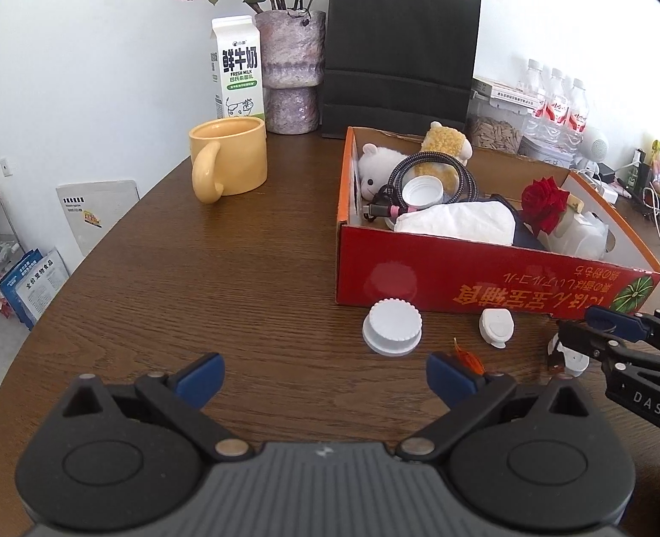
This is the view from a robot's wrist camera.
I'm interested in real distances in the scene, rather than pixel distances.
[request] Measure how far pixel <110, 240> and pixel <65, 255> are from each other. Reply in plain English.
[reply] They're about 117.0 cm apart.
[request] What depth would a depth sensor at the camera report for pixel <308, 222>? Reply in plain English.
[reply] The camera is 32.3 cm from pixel <308, 222>.
[request] Please compute the straight-line distance between pixel <308, 222> and pixel <383, 305>. Reply in plain English.
[reply] I get 14.2 cm.
[request] Of pixel <65, 255> and pixel <110, 240>, which has the smaller depth? Reply in plain English.
[reply] Pixel <110, 240> is nearer the lens.
[request] Measure the straight-line distance from pixel <494, 343> to pixel <420, 181>. Reply in plain English.
[reply] ~17.3 cm
[request] Of the two, pixel <536, 406> and pixel <494, 343>, which one is farther back? Reply in plain English.
[reply] It's pixel <494, 343>.
[request] What's the camera's distance to pixel <383, 305>? Reply in plain English.
[reply] Around 21.7 cm.
